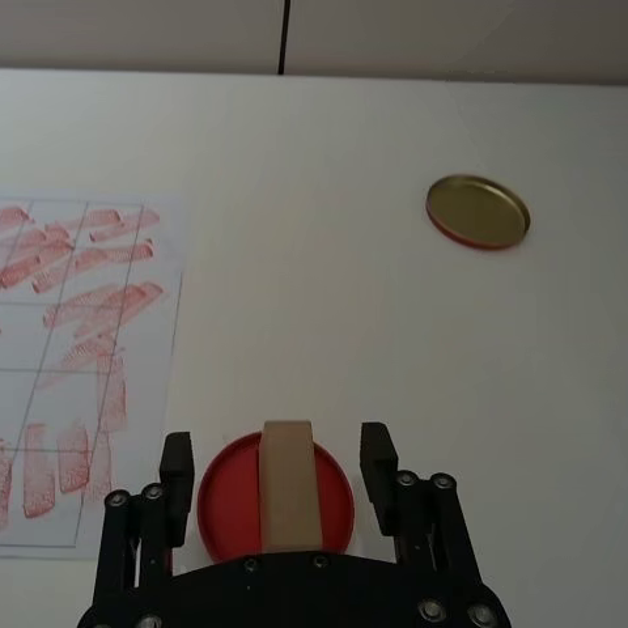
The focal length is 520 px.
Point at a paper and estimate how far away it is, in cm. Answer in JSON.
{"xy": [9, 319], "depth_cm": 25.8}
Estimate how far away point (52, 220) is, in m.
0.299
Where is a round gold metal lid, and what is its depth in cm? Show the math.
Position in the image: (471, 209)
Opposite edges: (430, 192), (525, 233)
Apparent size = sqrt((525 - 430)^2 + (233 - 192)^2) = 103 px
True size ≈ 6.4 cm
Depth = focal length * true size / apparent size = 520 * 6.4 / 103 = 32.3 cm
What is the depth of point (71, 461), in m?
0.218
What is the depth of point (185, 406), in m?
0.238
